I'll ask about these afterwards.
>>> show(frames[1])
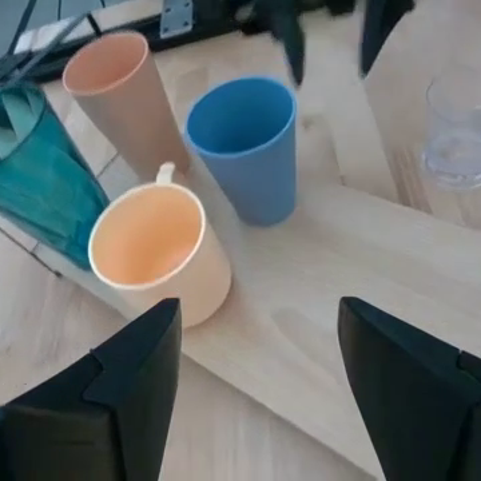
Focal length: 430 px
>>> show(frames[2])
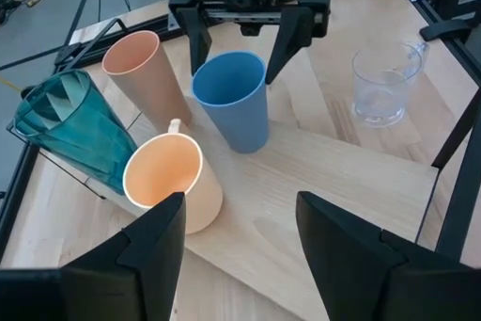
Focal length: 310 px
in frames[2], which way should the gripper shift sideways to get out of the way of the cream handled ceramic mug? right
